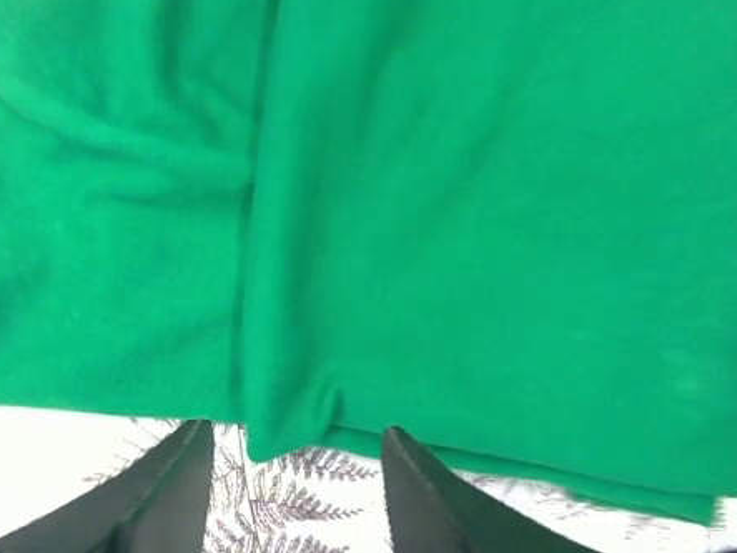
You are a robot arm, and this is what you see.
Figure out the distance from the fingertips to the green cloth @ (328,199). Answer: 2.8 inches
